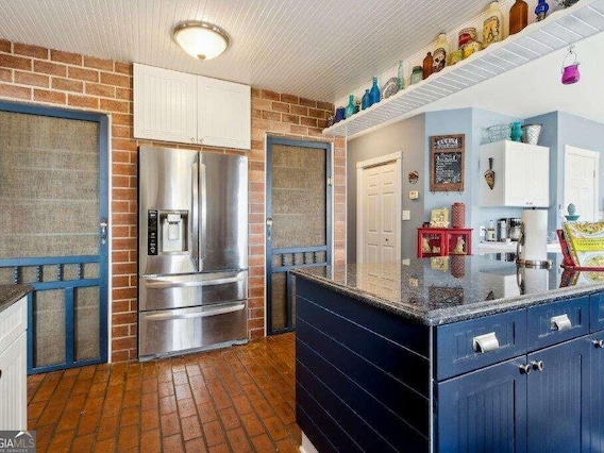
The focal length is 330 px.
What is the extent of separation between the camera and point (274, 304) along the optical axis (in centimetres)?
343

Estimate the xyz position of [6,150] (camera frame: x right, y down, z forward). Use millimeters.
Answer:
(-2158, -556, 2486)

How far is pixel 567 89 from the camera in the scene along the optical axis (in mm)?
3514

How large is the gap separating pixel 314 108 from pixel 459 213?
2048mm

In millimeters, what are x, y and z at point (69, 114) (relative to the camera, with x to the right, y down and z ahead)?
(-1814, -876, 2646)

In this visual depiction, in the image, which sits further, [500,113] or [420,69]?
[500,113]

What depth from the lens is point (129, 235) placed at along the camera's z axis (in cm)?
281

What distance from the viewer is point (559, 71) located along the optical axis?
3055 mm

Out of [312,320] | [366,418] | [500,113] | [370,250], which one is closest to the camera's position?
[366,418]

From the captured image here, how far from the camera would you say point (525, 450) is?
3.71ft

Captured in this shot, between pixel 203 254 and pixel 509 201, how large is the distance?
344cm

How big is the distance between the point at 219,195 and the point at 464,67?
2049 millimetres

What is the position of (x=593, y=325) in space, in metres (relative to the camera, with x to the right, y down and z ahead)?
(1.17, 0.40, 1.32)

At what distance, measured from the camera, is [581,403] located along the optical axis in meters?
1.28

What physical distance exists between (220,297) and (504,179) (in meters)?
3.37

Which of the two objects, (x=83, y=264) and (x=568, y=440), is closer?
(x=568, y=440)

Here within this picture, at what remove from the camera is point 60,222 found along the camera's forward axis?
2.62 metres

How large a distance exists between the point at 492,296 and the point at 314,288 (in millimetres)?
755

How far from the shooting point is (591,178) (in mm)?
4613

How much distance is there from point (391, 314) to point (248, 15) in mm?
2010

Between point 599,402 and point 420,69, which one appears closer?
point 599,402

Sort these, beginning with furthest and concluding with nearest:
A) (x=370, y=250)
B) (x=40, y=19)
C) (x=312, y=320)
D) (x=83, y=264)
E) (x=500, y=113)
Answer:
(x=370, y=250)
(x=500, y=113)
(x=83, y=264)
(x=40, y=19)
(x=312, y=320)

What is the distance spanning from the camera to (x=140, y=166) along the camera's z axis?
2660mm
